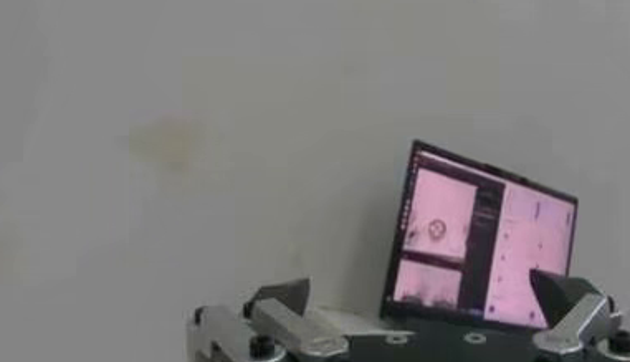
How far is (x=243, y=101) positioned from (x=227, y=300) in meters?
0.268

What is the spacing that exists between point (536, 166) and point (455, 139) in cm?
18.5

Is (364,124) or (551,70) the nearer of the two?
(364,124)

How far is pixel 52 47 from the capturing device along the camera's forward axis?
676 millimetres

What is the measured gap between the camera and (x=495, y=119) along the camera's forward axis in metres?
0.911

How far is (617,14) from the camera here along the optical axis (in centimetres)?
99.9

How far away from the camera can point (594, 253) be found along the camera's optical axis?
39.47 inches

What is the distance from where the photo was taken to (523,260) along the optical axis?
85.5cm

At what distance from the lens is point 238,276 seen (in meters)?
0.769

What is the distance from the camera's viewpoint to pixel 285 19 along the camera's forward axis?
77.5cm

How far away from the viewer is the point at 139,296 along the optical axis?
2.383 feet

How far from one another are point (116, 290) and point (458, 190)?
0.480 meters

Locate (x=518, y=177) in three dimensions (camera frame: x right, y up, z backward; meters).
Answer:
(0.334, 0.005, -0.858)

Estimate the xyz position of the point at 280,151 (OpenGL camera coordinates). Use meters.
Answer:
(-0.046, 0.042, -0.781)

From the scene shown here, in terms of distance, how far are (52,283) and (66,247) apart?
0.044m

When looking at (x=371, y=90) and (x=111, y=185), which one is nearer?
(x=111, y=185)

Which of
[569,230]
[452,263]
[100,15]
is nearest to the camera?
[100,15]
